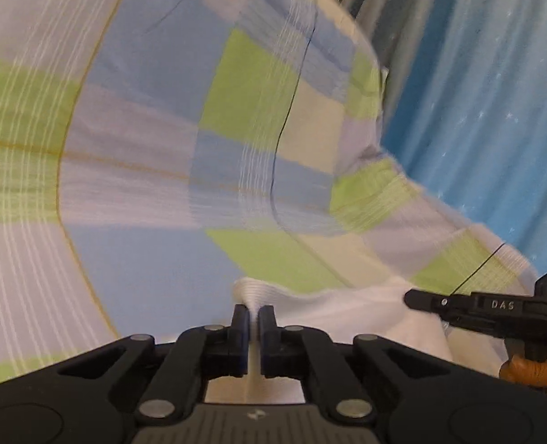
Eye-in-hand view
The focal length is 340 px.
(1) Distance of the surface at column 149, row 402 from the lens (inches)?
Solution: 2.3
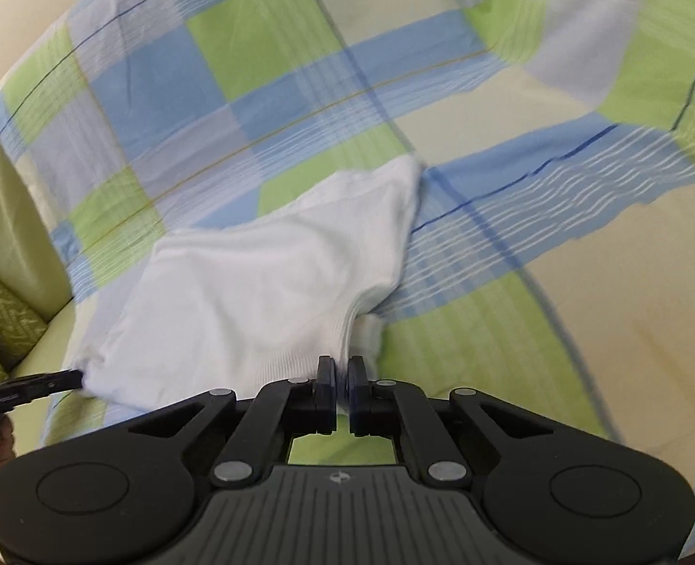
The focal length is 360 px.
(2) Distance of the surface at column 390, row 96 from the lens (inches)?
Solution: 16.5
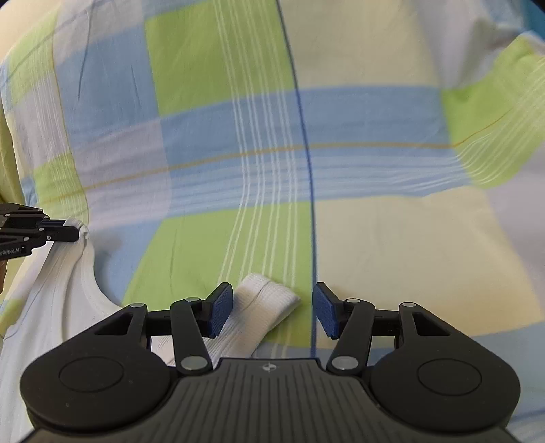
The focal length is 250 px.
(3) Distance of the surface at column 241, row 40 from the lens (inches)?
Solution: 9.4
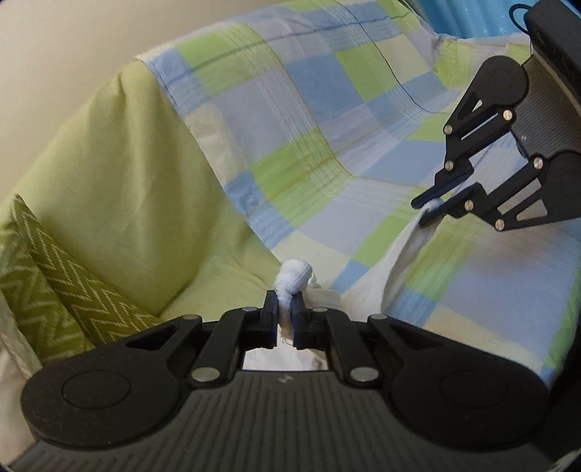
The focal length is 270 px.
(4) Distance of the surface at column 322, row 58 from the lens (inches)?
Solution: 20.9
